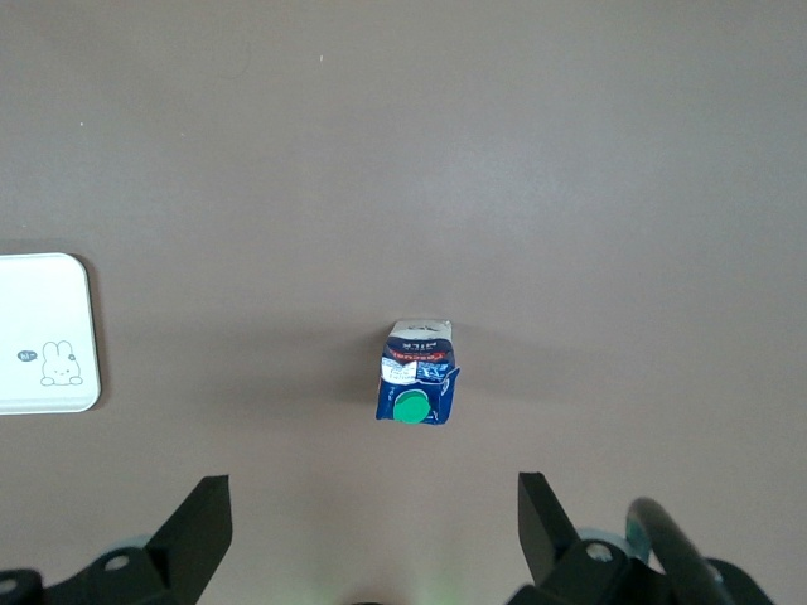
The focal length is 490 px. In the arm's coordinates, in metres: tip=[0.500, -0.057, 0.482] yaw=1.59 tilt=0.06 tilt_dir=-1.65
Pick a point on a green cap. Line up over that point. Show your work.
Green cap: pixel (410, 410)
Spot straight below the gripper: (417, 309)
Error right in the image ≈ 0.000 m
Error up in the image ≈ -0.070 m
Image right, in the arm's axes = (cos(yaw), sin(yaw)) = (cos(1.59), sin(1.59)) = (-0.019, 1.000)
Image up, in the arm's axes = (-sin(yaw), cos(yaw)) = (-1.000, -0.019)
Move = error right * image right + error up * image up = 0.000 * (-0.019, 1.000) + (-0.070) * (-1.000, -0.019) = (0.070, 0.001) m
Goal = tip + move = (0.500, -0.057) + (0.070, 0.001) = (0.570, -0.056) m
Length of the move = sqrt(0.070^2 + 0.001^2) = 0.070 m
Lined up already (within 0.02 m)? 0.070 >= 0.02, so no
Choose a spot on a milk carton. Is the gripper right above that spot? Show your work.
Milk carton: pixel (419, 368)
Spot straight below the gripper: (417, 309)
Error right in the image ≈ 0.007 m
Error up in the image ≈ -0.030 m
Image right, in the arm's axes = (cos(yaw), sin(yaw)) = (cos(1.59), sin(1.59)) = (-0.019, 1.000)
Image up, in the arm's axes = (-sin(yaw), cos(yaw)) = (-1.000, -0.019)
Move = error right * image right + error up * image up = 0.007 * (-0.019, 1.000) + (-0.030) * (-1.000, -0.019) = (0.030, 0.008) m
Goal = tip + move = (0.500, -0.057) + (0.030, 0.008) = (0.530, -0.049) m
Length of the move = sqrt(0.030^2 + 0.008^2) = 0.031 m
Lined up (within 0.02 m)? 0.031 >= 0.02, so no
